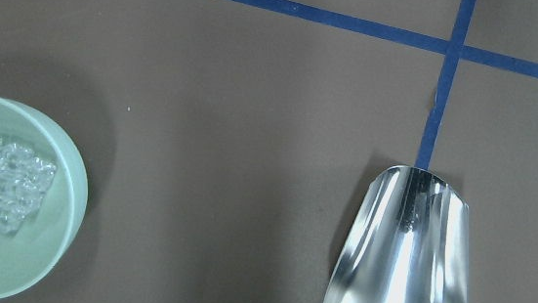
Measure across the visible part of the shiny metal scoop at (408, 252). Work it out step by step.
Real size ≈ 8.8 cm
Edge pixels: (342, 252), (467, 252)
Size in pixels = 467 − 342 = 125 px
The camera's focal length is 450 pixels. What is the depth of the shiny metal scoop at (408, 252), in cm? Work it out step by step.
Depth = focal length × real size ÷ size in pixels = 450 × 8.8 ÷ 125 = 31.7 cm
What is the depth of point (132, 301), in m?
0.35
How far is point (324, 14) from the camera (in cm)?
32.7
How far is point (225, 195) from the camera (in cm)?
34.1
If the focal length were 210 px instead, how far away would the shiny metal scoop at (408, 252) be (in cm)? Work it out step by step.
Depth = focal length × real size ÷ size in pixels = 210 × 8.8 ÷ 125 = 14.8 cm
